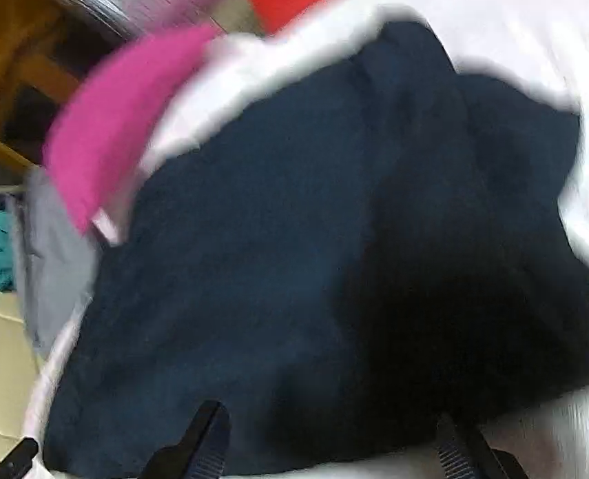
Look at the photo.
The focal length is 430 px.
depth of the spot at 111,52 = 42.7 inches.
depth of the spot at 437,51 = 10.9 inches.
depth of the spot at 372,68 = 11.9 inches.
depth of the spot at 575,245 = 6.7 inches.
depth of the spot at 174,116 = 27.3 inches.
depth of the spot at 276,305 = 9.6 inches.
